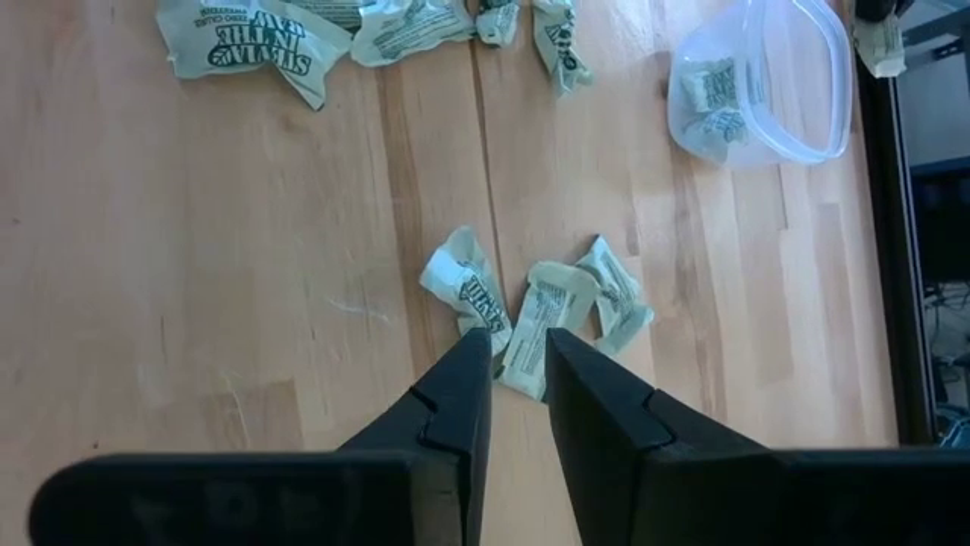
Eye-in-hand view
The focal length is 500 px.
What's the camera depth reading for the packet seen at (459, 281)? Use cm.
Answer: 18.6 cm
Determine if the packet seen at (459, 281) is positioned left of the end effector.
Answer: Yes
